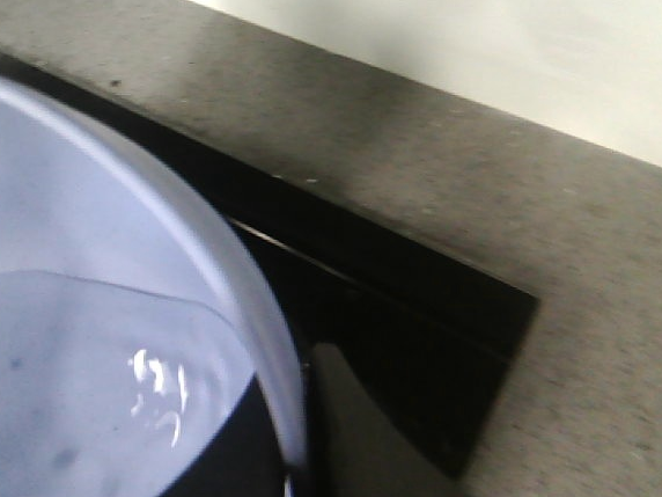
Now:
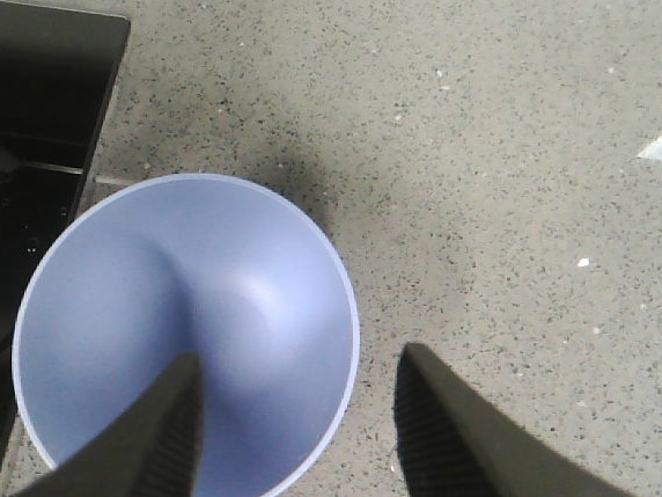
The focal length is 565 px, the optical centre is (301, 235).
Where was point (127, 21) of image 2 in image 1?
[532, 298]
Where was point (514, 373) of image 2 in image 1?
out of view
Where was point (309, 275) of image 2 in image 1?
out of view
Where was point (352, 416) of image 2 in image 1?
out of view
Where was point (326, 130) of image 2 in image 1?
out of view
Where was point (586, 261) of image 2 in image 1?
out of view
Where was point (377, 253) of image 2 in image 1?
out of view
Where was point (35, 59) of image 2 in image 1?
[421, 314]
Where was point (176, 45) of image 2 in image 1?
[586, 347]
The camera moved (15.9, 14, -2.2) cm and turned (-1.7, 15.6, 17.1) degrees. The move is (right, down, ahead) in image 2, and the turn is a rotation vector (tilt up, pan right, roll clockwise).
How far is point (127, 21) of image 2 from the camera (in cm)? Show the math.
Same point in image 1: (532, 298)
Lens distortion: small
Without the rotation = (532, 298) rotated by (1.7, -15.6, -17.1) degrees = (374, 234)
Shift in x = 374 − 127 = 247 px
Pixels from centre = 374 − 301 = 73 px
Depth = (focal length × move right − pixels from centre × move ahead) / shift = (565 × 15.9 − 73 × (-2.2)) / 247 = (8983.5 − (-160.6)) / 247 = 9144.1 / 247 = 37.0 cm
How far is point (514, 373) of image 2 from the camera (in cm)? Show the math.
Same point in image 1: out of view, so can't triangulate
Estimated depth ≈ 30.5 cm
